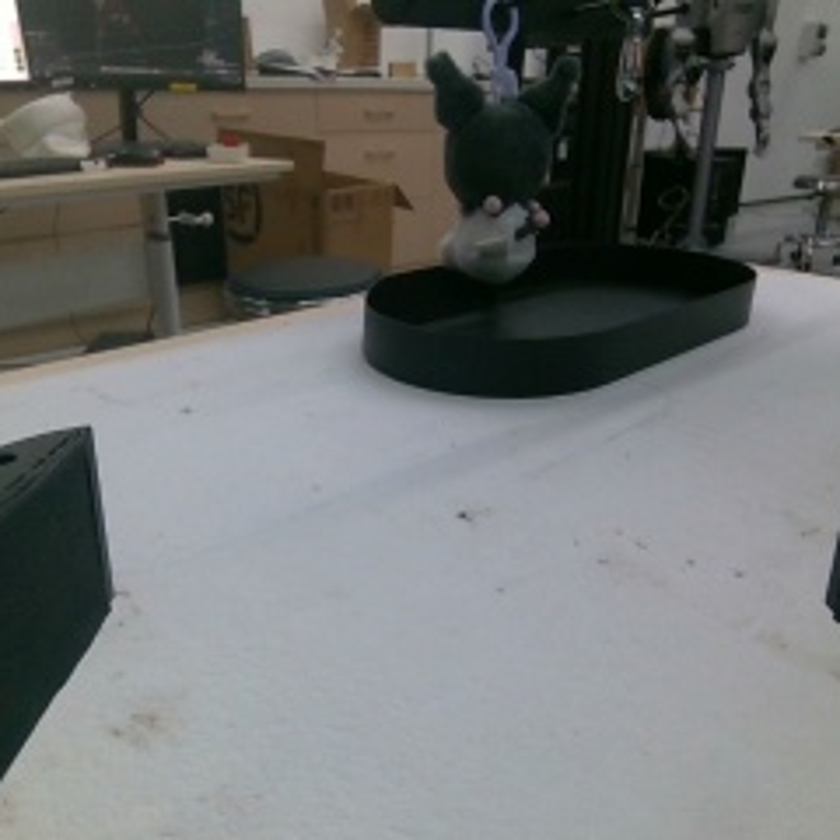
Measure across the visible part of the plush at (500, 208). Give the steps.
Actual span ≈ 11.0 cm
Opposite edges: (498, 282), (503, 100)
Span in the image = √((503 - 498)² + (282 - 100)²) = 182 px
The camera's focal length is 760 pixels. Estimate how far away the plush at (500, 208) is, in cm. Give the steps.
Distance = focal length · actual span / span in the image = 760 · 11.0 / 182 = 45.9 cm
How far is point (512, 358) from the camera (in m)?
0.36
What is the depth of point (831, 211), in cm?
367.2
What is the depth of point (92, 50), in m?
1.67
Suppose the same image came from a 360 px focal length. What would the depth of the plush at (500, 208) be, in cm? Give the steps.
Distance = focal length · actual span / span in the image = 360 · 11.0 / 182 = 21.8 cm
